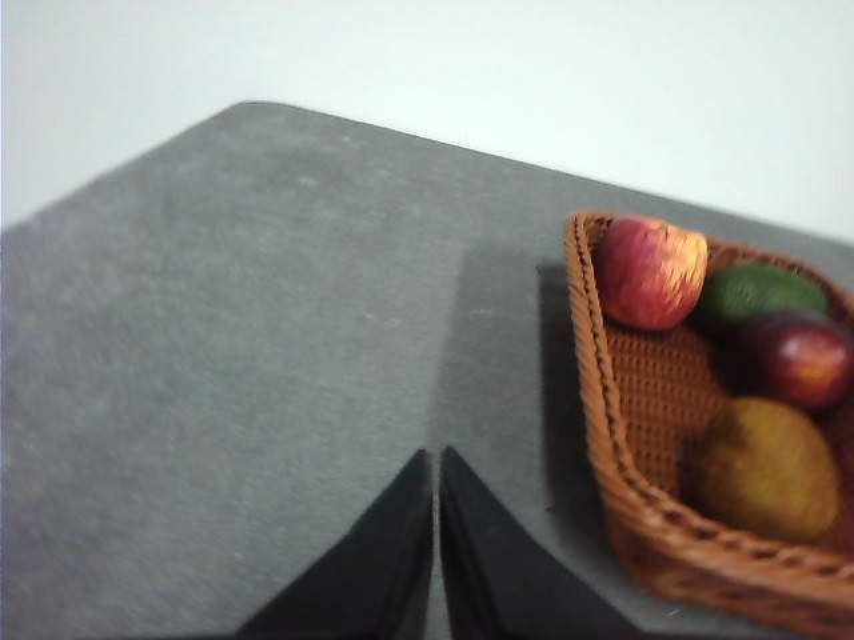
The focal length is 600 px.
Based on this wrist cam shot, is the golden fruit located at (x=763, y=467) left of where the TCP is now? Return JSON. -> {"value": false}
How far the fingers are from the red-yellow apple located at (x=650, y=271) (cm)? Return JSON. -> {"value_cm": 28.7}
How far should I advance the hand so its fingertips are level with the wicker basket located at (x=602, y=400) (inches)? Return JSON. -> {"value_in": 4.7}
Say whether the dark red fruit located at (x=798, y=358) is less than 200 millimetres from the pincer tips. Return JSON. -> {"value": false}
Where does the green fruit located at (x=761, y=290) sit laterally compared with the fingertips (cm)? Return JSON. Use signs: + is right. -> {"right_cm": 20.5}
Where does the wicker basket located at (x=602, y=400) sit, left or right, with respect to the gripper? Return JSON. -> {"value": "right"}
